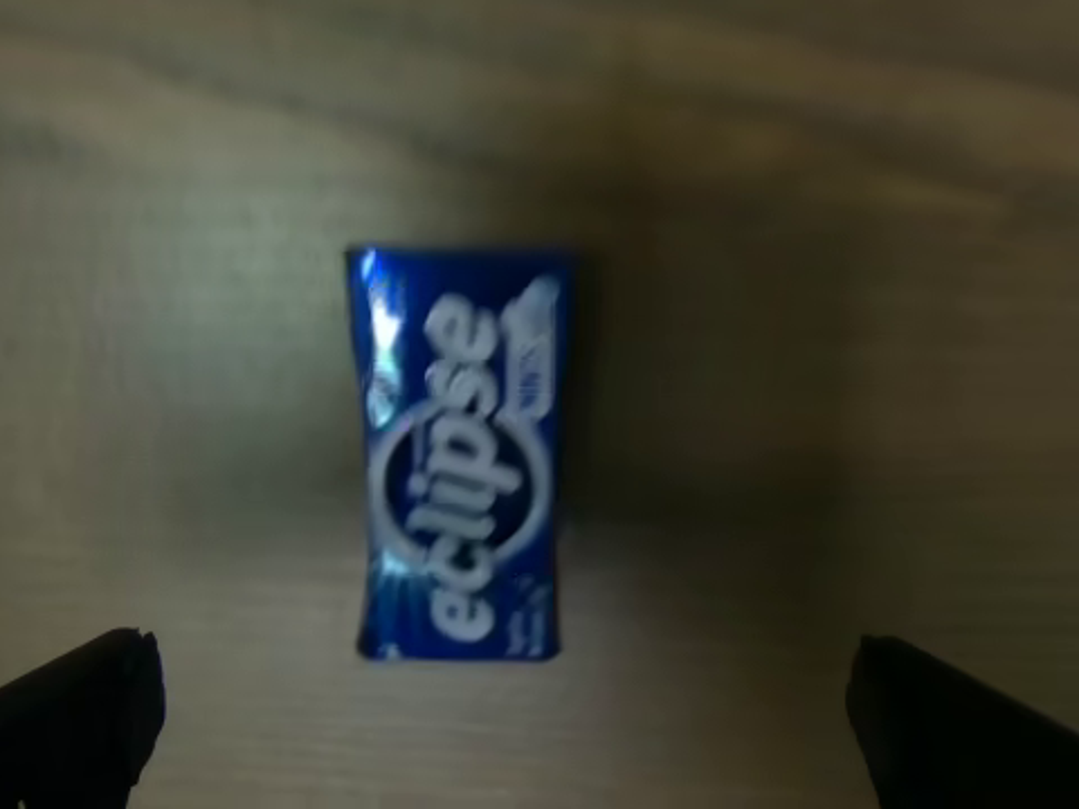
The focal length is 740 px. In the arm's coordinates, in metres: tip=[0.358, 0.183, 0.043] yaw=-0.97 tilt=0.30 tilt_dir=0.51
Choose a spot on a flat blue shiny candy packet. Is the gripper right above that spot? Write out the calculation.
Flat blue shiny candy packet: at (455, 457)
Where the gripper would land: (512, 545)
Offset right in the picture: about -0.010 m
Offset up in the picture: about 0.016 m
Picture right, in the arm's axes = (cos(yaw), sin(yaw)) = (cos(-0.97), sin(-0.97)) = (0.565, -0.825)
Picture up, in the arm's axes = (-sin(yaw), cos(yaw)) = (0.825, 0.565)
Move = offset right * picture right + offset up * picture up = -0.010 * (0.565, -0.825) + 0.016 * (0.825, 0.565) = (0.008, 0.017) m
Target = tip + move = (0.358, 0.183) + (0.008, 0.017) = (0.366, 0.200) m
Length of the move = sqrt(0.008^2 + 0.017^2) = 0.019 m
Lined up (within 0.02 m)? 0.019 < 0.02, so yes
